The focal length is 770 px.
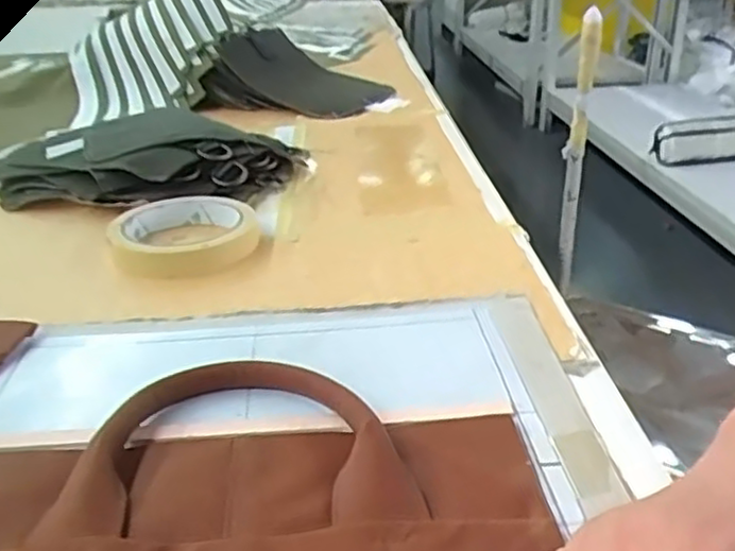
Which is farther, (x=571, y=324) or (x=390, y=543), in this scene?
(x=571, y=324)

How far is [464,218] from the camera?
549mm

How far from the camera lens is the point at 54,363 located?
15.27 inches

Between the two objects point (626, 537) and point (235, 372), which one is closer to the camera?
point (626, 537)

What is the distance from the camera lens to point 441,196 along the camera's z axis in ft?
1.943

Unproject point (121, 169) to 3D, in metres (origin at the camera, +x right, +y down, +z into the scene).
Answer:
(-0.185, -0.080, 0.569)

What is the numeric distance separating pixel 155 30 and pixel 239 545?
710 millimetres

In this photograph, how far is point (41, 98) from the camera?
0.892 meters

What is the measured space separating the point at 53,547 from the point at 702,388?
0.752 metres

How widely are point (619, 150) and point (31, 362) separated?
6.477 ft

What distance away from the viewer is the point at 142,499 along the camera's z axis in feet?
0.933

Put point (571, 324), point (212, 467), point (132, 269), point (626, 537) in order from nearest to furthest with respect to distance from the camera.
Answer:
1. point (626, 537)
2. point (212, 467)
3. point (571, 324)
4. point (132, 269)

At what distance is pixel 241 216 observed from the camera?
1.684 feet

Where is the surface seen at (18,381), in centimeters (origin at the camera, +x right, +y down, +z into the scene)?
(-17.2, 5.2, 37.5)

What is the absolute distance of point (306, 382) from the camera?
35.0 cm

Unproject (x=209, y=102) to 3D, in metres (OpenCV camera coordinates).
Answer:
(-0.174, -0.191, 0.836)

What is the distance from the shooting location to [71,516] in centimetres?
26.9

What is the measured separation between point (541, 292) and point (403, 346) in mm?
98

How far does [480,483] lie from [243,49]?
2.230 ft

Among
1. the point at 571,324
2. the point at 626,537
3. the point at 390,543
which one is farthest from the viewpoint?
the point at 571,324

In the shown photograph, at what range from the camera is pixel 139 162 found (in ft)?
1.869

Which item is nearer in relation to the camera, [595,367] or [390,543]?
[390,543]

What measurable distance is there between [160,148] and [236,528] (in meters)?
0.386
